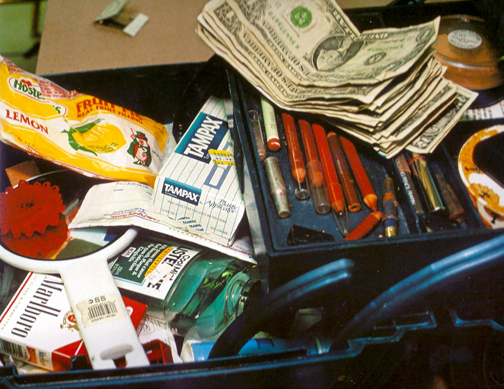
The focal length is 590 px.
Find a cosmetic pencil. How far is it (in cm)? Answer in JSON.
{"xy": [331, 179], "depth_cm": 45.9}
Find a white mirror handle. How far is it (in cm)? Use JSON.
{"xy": [101, 315], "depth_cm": 43.7}
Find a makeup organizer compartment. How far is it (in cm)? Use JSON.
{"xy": [322, 230], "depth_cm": 44.9}
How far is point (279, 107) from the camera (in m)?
0.49
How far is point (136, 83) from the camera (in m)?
0.54
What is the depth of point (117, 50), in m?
0.62
